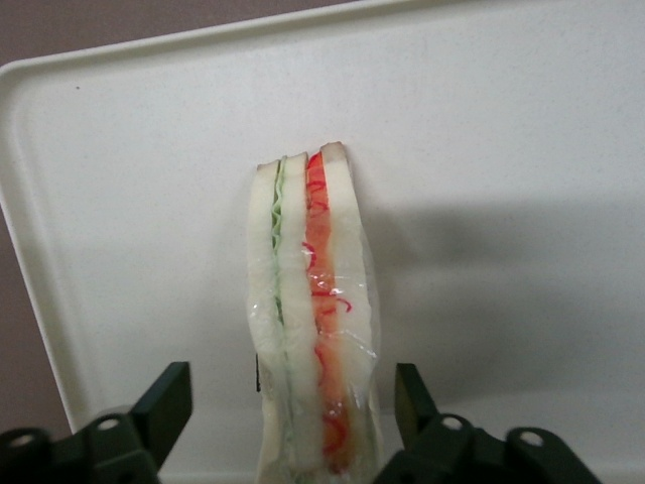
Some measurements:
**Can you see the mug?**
No

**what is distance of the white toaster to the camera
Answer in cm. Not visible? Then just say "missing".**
missing

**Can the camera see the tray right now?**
Yes

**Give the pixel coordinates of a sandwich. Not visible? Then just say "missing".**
(313, 303)

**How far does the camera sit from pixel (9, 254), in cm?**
23.5 centimeters

